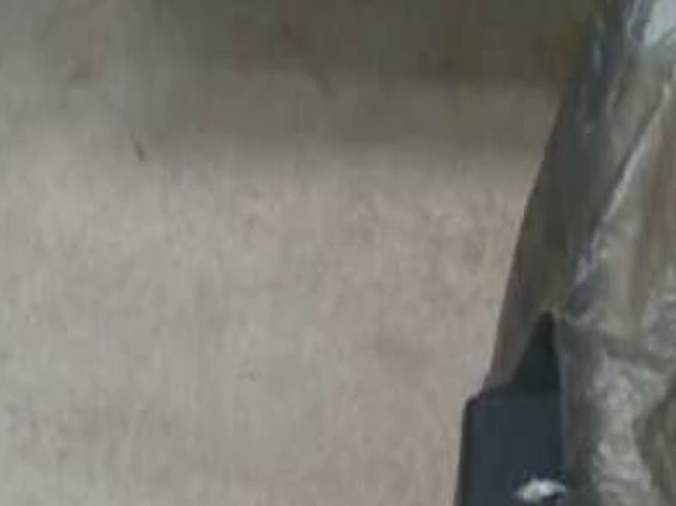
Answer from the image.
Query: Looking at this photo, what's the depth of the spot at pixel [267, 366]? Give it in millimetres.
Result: 574 millimetres
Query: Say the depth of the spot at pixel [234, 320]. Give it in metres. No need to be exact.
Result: 0.60 metres
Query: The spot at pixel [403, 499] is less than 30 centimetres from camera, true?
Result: nope
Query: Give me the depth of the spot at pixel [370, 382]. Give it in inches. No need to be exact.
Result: 22 inches
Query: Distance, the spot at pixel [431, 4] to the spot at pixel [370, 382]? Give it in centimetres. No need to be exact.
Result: 28 centimetres
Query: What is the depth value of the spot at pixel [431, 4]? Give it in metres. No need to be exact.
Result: 0.72 metres
